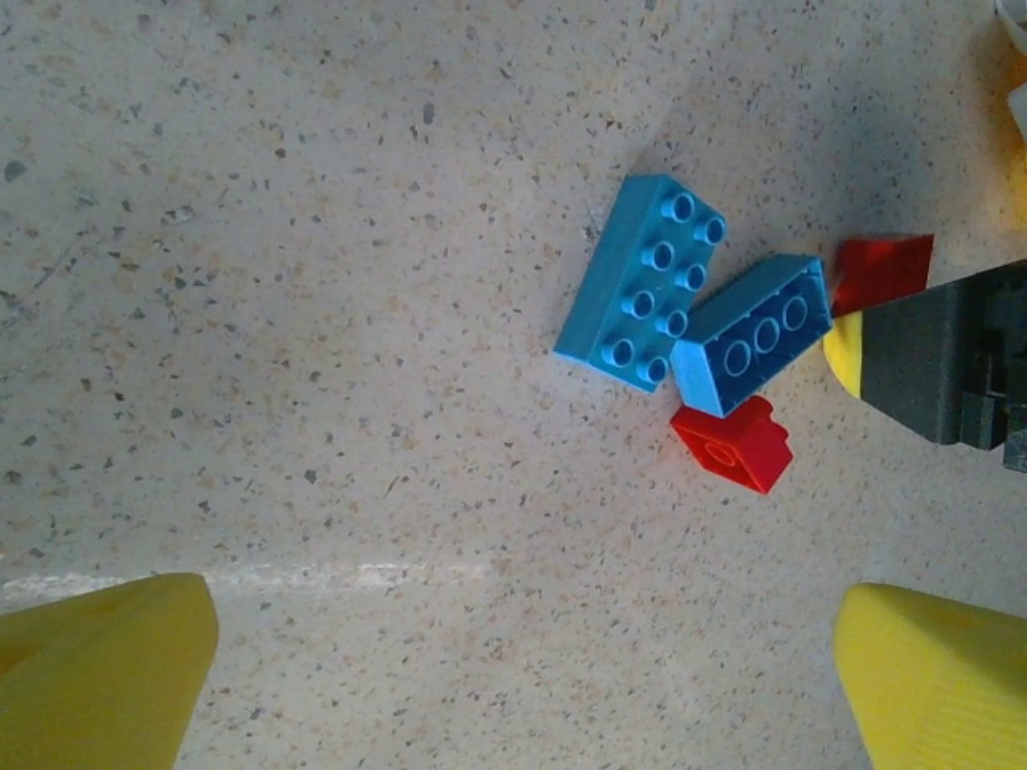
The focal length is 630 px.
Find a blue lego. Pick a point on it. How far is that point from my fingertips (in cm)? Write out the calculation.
Where the fingertips would meet: at (521, 613), depth ≈ 9.3 cm
Blue lego: at (647, 271), depth ≈ 19.4 cm
Forward = object depth − fingertip depth = 19.4 − 9.3 = 10.1 cm
Right of the fingertips ≈ 4.0 cm
Down from the fingertips ≈ -6.9 cm
Straight-line distance = √(forward² + right² + down²) = √(10.1² + 4.0² + (-6.9)²) = 12.9 cm
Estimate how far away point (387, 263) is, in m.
0.173
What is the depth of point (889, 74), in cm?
25.9
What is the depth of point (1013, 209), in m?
0.334
